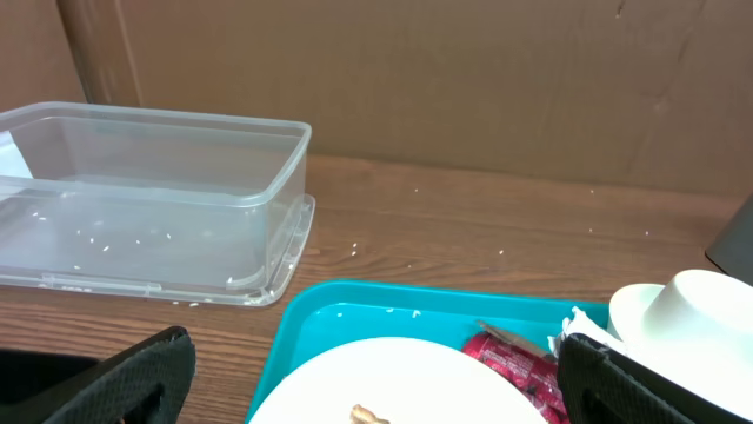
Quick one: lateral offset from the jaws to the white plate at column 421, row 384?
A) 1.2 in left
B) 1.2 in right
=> B
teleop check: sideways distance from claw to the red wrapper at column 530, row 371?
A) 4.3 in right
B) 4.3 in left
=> A
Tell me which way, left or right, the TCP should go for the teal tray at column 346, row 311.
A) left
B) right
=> A
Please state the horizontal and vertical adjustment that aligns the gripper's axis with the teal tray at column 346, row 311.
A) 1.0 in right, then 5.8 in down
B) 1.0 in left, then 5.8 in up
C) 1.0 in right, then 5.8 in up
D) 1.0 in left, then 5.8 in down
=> D
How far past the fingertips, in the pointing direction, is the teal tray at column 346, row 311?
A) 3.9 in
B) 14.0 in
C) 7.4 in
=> C
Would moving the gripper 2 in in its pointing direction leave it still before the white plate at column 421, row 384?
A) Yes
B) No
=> A
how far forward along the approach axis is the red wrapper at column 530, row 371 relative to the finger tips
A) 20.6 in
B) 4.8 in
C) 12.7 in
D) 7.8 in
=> B
